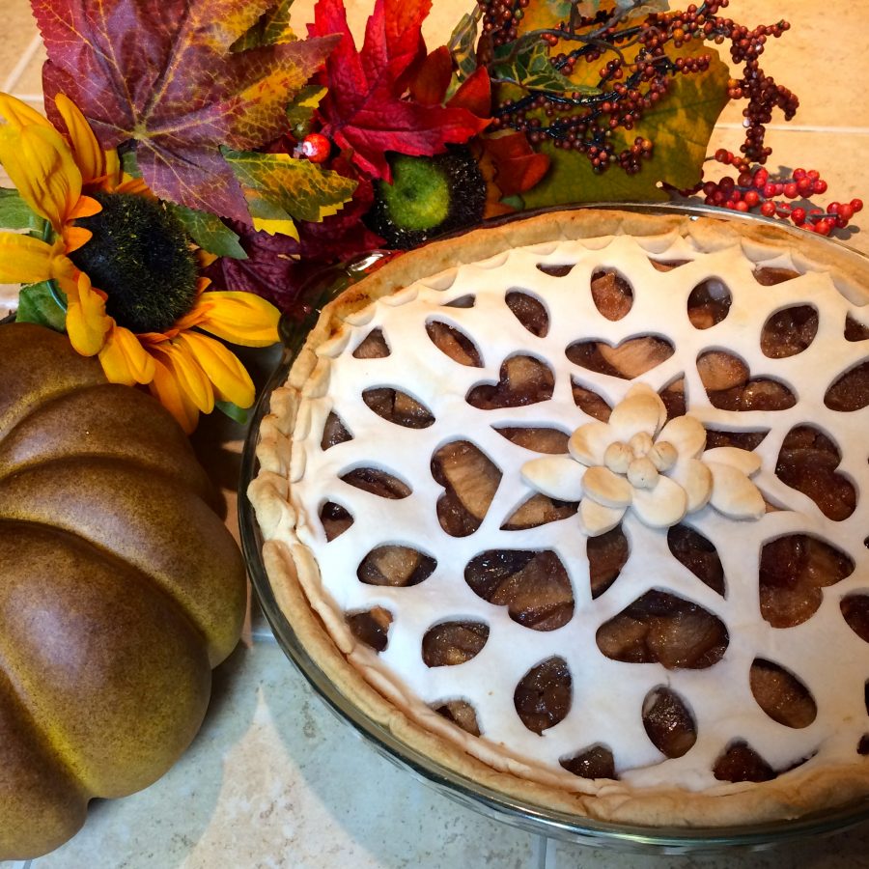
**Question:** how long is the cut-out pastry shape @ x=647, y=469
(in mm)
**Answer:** 68 mm.

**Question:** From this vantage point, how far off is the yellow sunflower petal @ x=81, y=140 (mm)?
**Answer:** 424 mm.

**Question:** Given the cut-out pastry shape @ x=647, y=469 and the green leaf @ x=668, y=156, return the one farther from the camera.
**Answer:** The green leaf.

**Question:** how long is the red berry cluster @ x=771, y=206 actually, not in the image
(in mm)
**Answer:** 62 mm.

